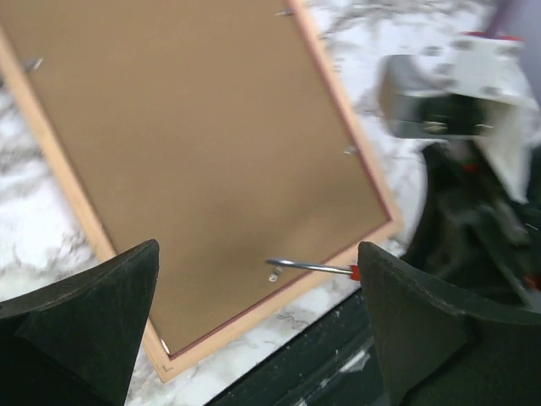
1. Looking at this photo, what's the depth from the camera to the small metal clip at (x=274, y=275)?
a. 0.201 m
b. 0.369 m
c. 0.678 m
b
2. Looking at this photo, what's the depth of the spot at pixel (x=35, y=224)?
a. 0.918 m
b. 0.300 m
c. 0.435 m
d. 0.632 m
b
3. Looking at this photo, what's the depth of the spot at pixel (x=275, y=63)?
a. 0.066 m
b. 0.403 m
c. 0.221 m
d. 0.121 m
b
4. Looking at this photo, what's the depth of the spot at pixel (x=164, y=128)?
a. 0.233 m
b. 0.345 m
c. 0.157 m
b
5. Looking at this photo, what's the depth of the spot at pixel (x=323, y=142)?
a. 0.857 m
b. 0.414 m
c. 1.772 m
b
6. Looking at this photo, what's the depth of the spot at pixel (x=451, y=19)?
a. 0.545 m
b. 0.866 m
a
